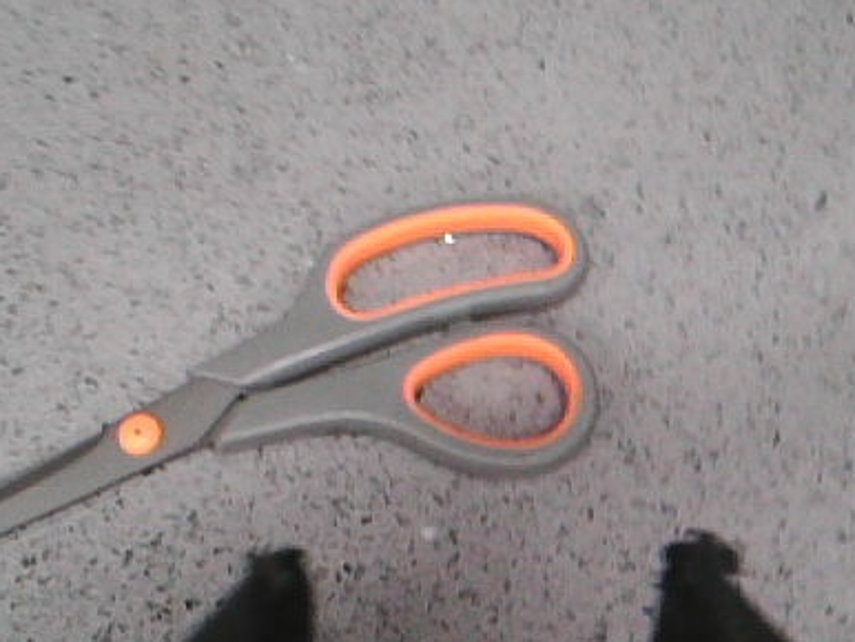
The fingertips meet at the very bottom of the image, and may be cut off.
lateral gap from the gripper to the scissors at 302,377 (cm; use signs: + is left)	4.4
fingertips to the scissors at 302,377 along approach axis (cm)	15.4
